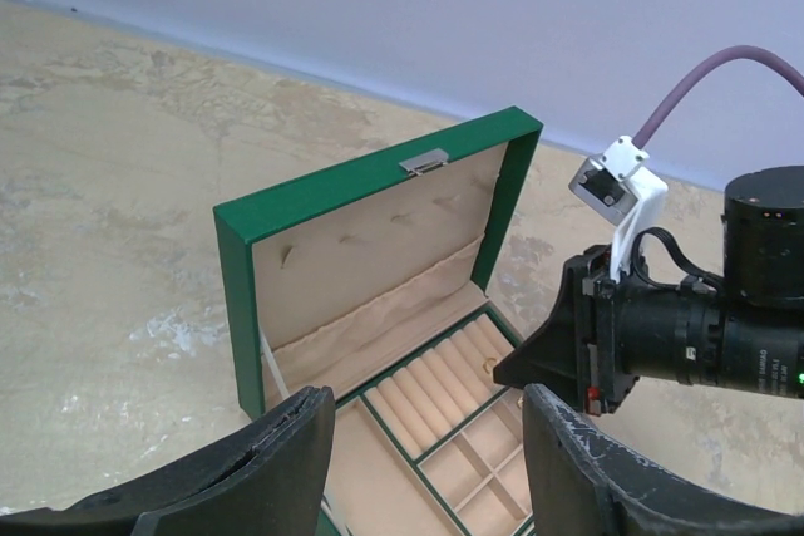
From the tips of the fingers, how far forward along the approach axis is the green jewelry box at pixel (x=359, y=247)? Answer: ~17.0 cm
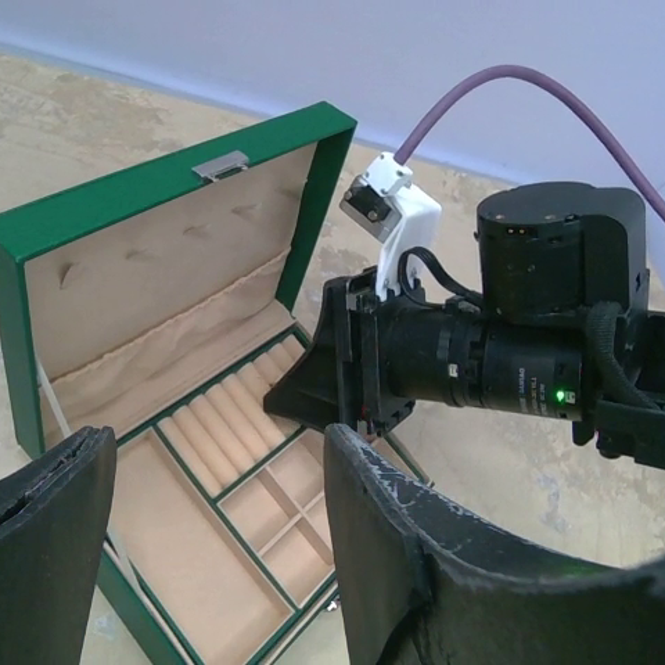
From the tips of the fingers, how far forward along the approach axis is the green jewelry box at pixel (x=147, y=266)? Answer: ~16.8 cm
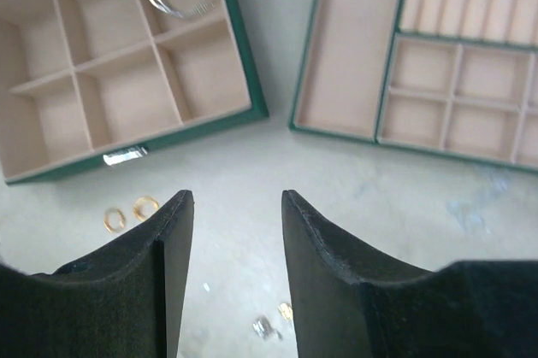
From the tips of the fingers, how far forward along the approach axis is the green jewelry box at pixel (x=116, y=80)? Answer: ~19.7 cm
